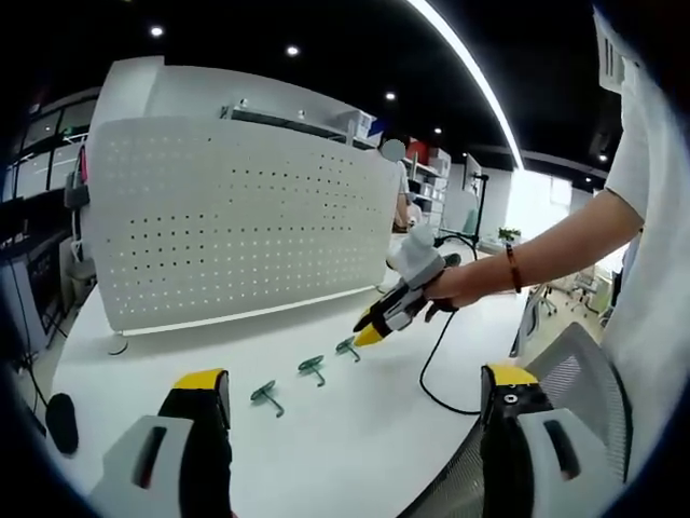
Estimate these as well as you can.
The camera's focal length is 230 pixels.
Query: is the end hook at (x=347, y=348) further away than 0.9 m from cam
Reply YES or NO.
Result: NO
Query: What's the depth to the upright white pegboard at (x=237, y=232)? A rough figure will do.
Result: 0.4 m
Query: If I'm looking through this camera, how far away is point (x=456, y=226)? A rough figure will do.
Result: 5.1 m
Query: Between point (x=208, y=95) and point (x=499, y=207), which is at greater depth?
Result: point (x=499, y=207)
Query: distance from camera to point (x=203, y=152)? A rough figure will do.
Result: 0.3 m
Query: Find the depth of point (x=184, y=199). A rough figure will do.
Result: 0.3 m
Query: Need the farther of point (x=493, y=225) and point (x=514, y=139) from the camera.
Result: point (x=493, y=225)
